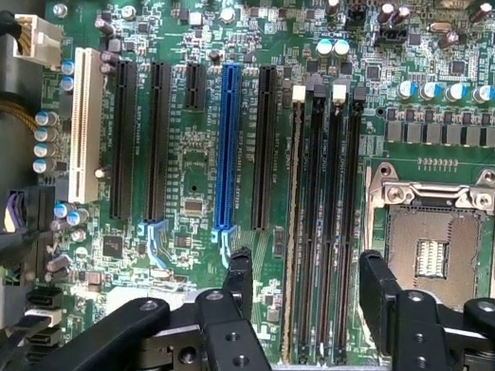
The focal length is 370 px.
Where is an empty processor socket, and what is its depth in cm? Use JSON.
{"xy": [434, 250], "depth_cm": 20.3}
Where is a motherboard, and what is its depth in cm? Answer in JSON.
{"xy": [200, 113], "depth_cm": 21.3}
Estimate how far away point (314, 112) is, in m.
0.202
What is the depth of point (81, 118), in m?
0.203
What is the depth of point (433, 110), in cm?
20.3
